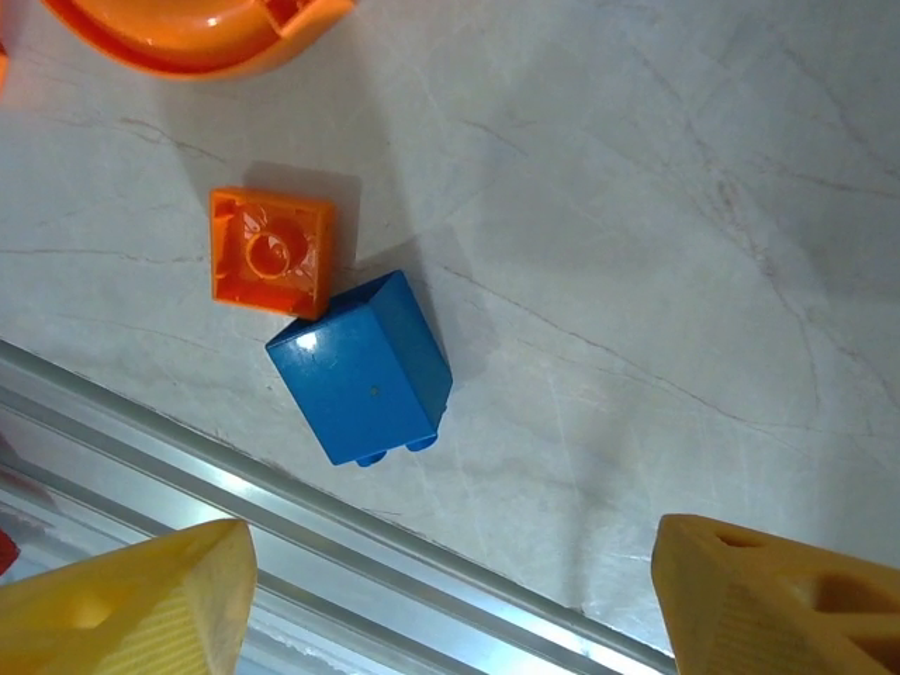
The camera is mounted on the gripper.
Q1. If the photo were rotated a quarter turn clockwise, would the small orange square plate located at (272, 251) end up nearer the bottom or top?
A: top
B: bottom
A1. A

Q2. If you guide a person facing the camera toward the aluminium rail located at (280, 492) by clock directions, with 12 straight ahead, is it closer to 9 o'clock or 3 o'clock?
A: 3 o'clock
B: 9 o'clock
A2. A

